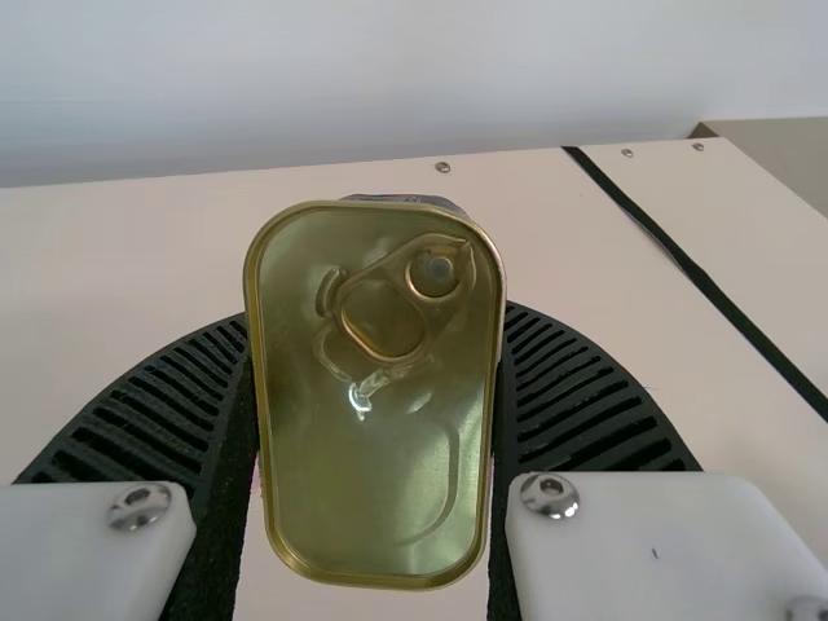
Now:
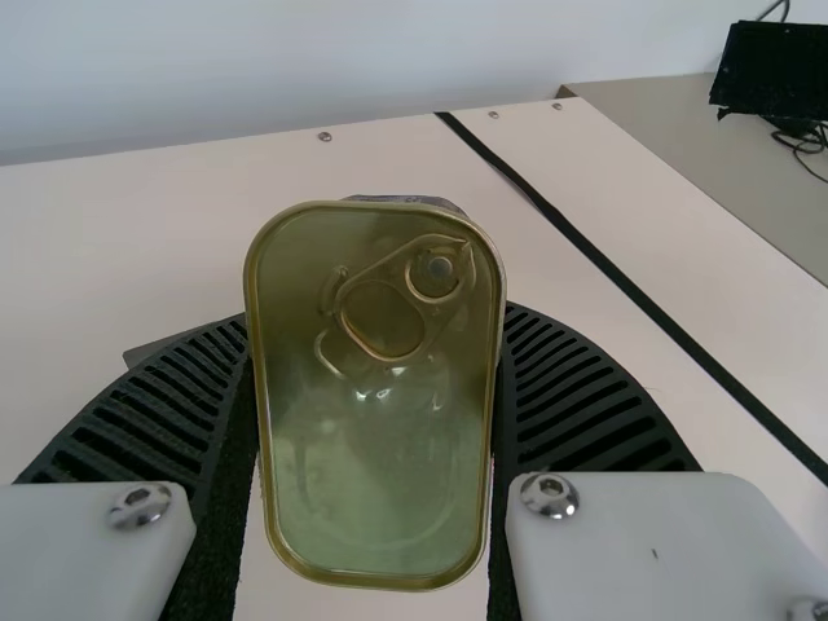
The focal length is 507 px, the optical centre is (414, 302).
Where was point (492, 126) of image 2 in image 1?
[624, 164]
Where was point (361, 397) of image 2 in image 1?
moved
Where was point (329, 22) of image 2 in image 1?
[461, 42]
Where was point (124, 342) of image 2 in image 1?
hidden
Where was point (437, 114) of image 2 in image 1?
[565, 148]
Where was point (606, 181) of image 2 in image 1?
[758, 239]
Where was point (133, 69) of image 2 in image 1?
[251, 83]
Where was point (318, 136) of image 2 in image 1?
[436, 166]
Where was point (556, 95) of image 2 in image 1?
[693, 133]
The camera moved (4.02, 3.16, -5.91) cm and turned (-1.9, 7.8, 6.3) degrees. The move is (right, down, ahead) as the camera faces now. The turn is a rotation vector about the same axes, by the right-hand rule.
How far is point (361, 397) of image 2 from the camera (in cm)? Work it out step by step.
Match in image 1: it moved, so can't triangulate
Depth by eye ≈ 10.9 cm
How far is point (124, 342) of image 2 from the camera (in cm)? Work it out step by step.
Match in image 1: hidden, so can't triangulate
Depth by eye ≈ 32.2 cm
